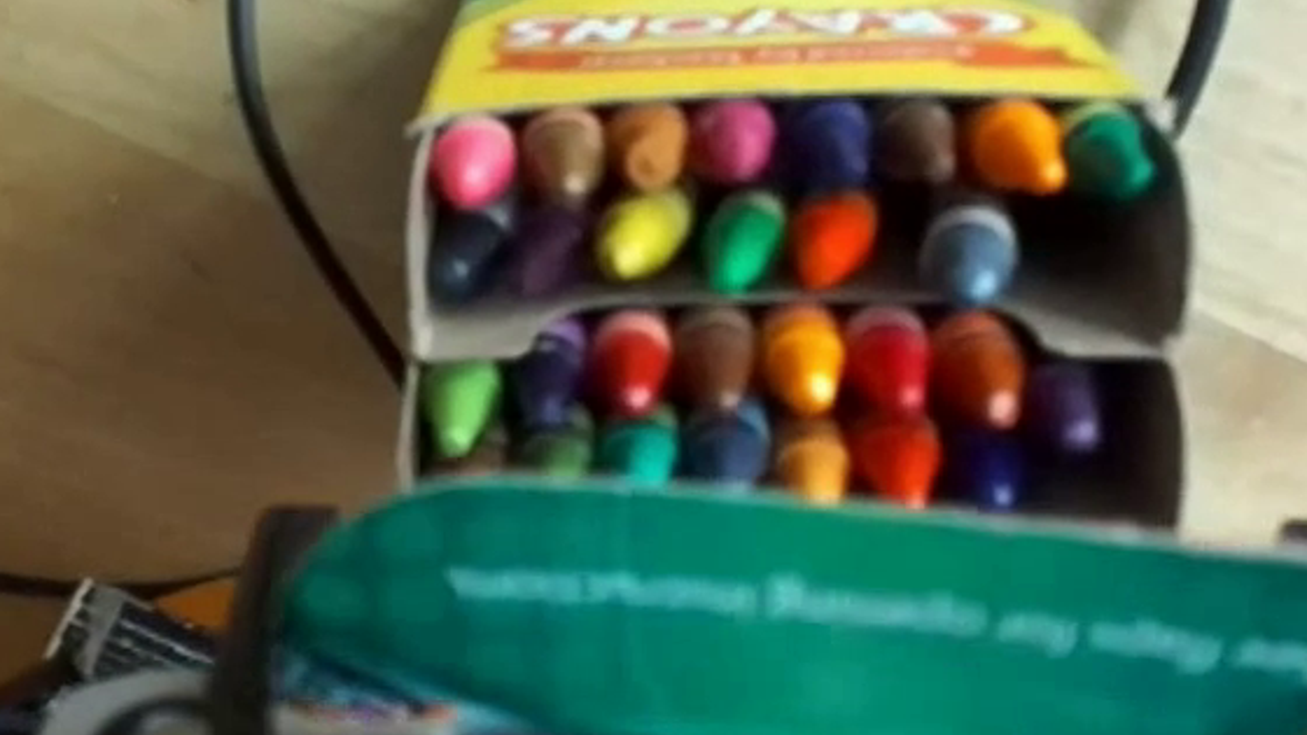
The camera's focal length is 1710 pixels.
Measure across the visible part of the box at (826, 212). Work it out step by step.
True size ≈ 7.2 cm
Endpoints: (412, 169), (1189, 251)
Size in pixels = √((1189 − 412)² + (251 − 169)²) = 781 px
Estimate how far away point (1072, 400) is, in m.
0.155
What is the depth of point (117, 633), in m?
0.226
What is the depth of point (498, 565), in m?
0.109
